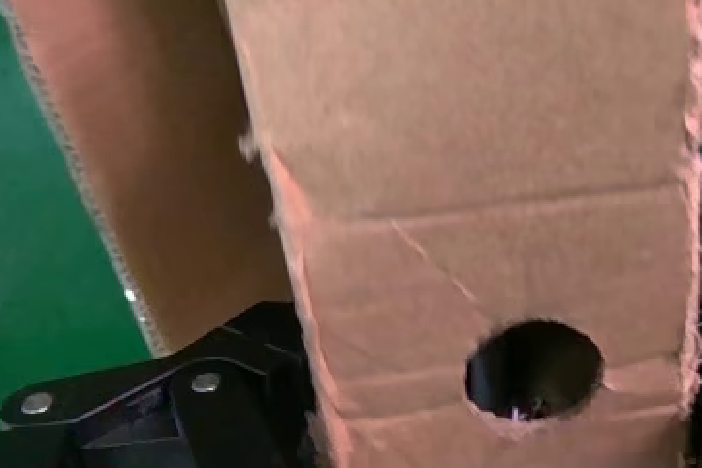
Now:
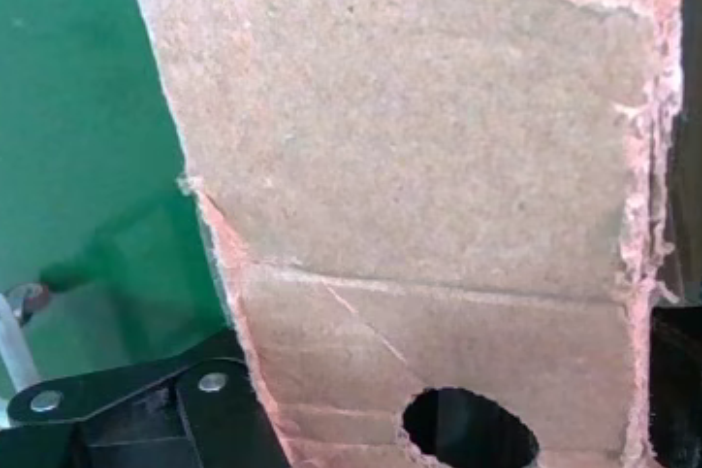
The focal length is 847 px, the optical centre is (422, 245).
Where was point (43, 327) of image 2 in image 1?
out of view
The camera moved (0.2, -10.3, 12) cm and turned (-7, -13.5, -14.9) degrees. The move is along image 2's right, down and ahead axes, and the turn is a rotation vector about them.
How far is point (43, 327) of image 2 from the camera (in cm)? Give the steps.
Match in image 1: out of view, so can't triangulate
Depth by eye: about 185.2 cm
